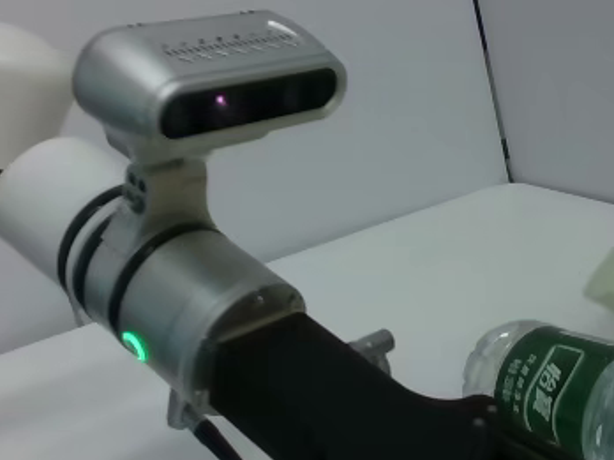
deeper of pixel (366, 277) and pixel (246, 74) = pixel (366, 277)
pixel (43, 85) compared to pixel (583, 80), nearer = pixel (43, 85)
distance from pixel (196, 367) to pixel (583, 80) = 530mm
pixel (524, 400) distance from lens = 442mm
true distance pixel (366, 277) to pixel (43, 85) = 376mm
